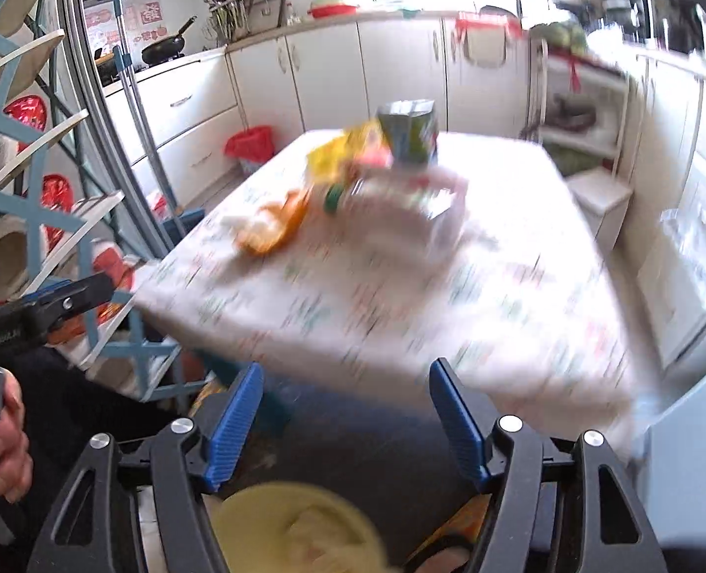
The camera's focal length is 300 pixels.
Tell me how far into the scene the spot at 306,70 sits, measured from the camera. [cm] Round it. Use a full sentence.
In this image, the depth of the spot at 306,70 is roughly 119 cm.
Which is the closer of the two, the spot at 439,440 or the spot at 178,438? Use a full sentence.
Of the spot at 439,440 and the spot at 178,438, the one in front from the camera's view is the spot at 178,438.
What depth would a depth sensor at the camera report for the spot at 299,389? [cm] Round it. Use a full sentence.
From where the picture was taken, the spot at 299,389 is about 65 cm away.
